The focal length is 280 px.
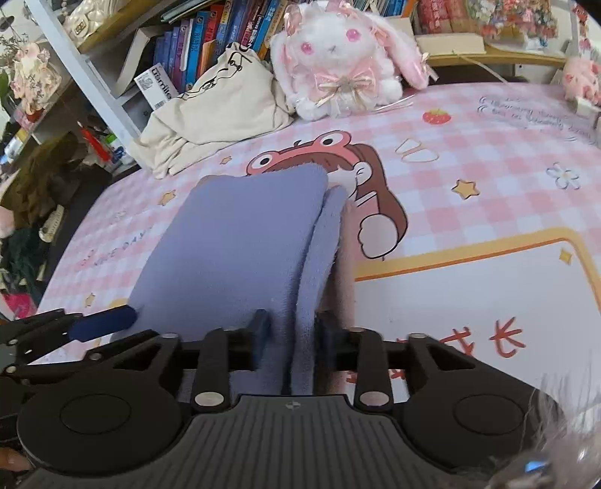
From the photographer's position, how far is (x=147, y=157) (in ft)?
1.56

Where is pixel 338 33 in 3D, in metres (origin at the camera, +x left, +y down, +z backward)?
(-0.059, -0.265, -0.264)

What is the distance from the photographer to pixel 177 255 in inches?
7.68

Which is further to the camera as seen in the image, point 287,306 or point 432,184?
point 432,184

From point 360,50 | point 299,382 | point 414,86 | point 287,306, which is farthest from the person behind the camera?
point 414,86

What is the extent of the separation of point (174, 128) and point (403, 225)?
1.398ft

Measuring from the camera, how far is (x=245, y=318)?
0.14m

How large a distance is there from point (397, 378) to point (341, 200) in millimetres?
115

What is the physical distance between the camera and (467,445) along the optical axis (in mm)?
36

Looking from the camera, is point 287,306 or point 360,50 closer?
point 287,306

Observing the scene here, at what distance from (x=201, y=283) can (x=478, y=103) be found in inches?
15.78

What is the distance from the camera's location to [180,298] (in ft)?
0.55

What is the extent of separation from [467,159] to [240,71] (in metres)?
0.39

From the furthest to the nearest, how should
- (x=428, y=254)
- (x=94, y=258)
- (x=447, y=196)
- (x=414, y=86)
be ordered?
(x=94, y=258), (x=414, y=86), (x=447, y=196), (x=428, y=254)

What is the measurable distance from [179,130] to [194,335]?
420 mm

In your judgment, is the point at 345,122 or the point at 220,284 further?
the point at 345,122

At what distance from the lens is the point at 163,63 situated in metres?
0.44

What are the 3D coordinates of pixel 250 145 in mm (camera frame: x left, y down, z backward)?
(61, -161, -406)

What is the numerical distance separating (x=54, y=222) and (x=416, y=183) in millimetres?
755

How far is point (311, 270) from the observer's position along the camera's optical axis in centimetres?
14.2

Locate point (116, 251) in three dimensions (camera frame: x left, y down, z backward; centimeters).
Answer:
(27.1, 0.1, -37.9)

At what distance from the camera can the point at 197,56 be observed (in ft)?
1.41

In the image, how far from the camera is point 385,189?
0.816 feet
